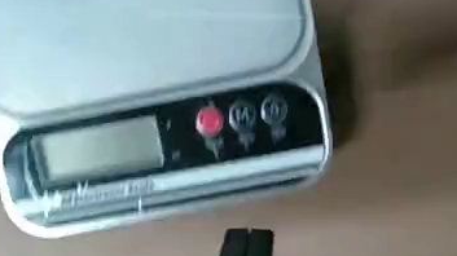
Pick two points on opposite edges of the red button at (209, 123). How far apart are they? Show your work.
Real size ≈ 1.5 cm
Edge pixels: (209, 105), (209, 137)
Size in the image = 137 − 105 = 32 px
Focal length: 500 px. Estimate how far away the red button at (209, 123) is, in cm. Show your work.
Depth = focal length × real size ÷ size in the image = 500 × 1.5 ÷ 32 = 23.4 cm
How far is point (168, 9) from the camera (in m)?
0.203
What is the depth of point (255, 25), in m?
0.207
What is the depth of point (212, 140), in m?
0.227
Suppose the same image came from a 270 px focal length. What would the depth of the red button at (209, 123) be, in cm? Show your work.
Depth = focal length × real size ÷ size in the image = 270 × 1.5 ÷ 32 = 12.7 cm
